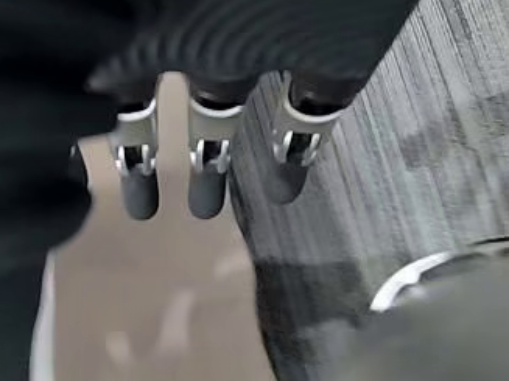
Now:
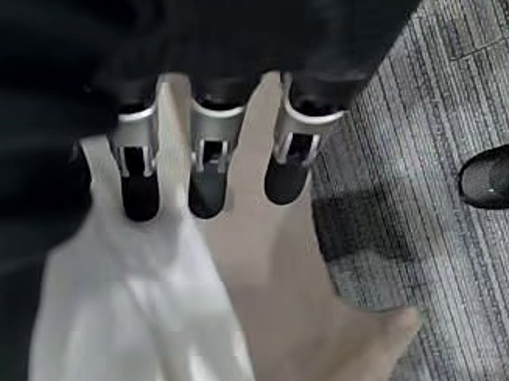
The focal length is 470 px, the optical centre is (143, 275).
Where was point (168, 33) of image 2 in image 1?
on the gripper
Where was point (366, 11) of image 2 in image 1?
on the gripper
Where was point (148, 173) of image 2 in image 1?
on the gripper
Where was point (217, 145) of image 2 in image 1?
on the gripper
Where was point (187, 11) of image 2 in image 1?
on the gripper
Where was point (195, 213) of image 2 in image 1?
on the gripper
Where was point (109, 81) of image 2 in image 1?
on the gripper
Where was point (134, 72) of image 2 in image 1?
on the gripper
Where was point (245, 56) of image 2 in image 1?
on the gripper
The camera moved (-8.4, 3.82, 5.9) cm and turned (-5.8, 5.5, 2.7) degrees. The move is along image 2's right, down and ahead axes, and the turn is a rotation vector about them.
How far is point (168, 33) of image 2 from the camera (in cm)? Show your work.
In image 1: it moves with the camera, so can't triangulate
Depth by eye ≈ 6.6 cm
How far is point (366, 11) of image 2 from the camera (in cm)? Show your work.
In image 1: it moves with the camera, so can't triangulate
Depth by eye ≈ 7.0 cm
